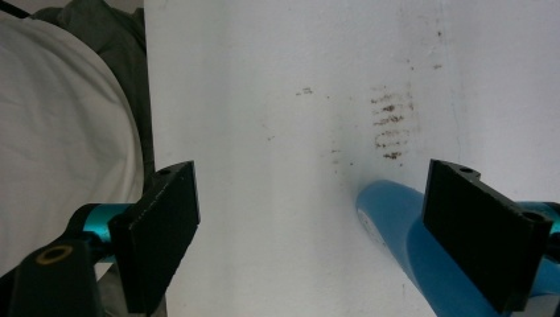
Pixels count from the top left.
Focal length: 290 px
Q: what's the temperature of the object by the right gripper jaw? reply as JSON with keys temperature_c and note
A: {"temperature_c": null, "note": "can't tell temperature from a photo"}
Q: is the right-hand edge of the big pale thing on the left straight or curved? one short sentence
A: Its right-hand edge is curved.
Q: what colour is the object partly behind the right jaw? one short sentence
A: It's blue.
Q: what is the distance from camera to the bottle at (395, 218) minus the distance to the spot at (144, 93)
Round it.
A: Around -18 centimetres
